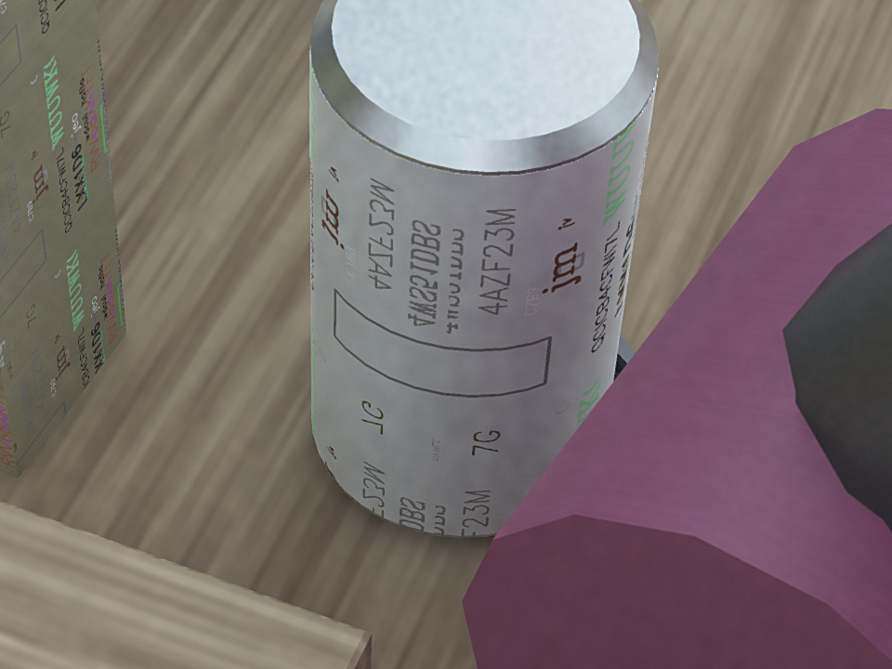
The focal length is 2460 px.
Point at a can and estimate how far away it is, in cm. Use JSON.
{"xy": [468, 242], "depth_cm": 45.9}
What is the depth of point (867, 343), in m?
0.357
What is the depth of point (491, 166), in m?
0.445
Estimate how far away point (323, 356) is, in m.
0.514
